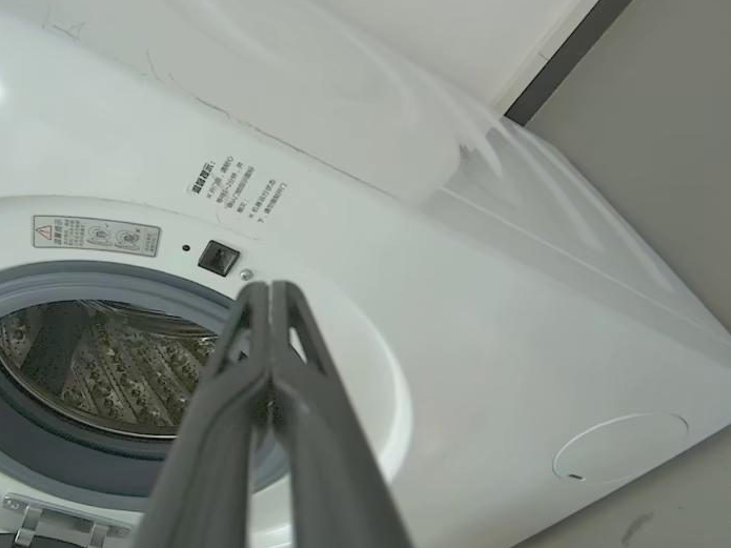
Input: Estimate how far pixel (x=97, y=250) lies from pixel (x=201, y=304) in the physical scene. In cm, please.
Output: They're about 8.0 cm apart.
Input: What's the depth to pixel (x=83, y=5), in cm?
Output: Roughly 25.3 cm from the viewpoint.
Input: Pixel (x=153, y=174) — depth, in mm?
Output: Approximately 267 mm.
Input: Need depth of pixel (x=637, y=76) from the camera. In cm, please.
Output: It's about 77.8 cm away.
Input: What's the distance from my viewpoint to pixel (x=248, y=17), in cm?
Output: The camera is 43.2 cm from pixel (x=248, y=17).
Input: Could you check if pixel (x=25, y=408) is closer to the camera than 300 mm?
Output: No.
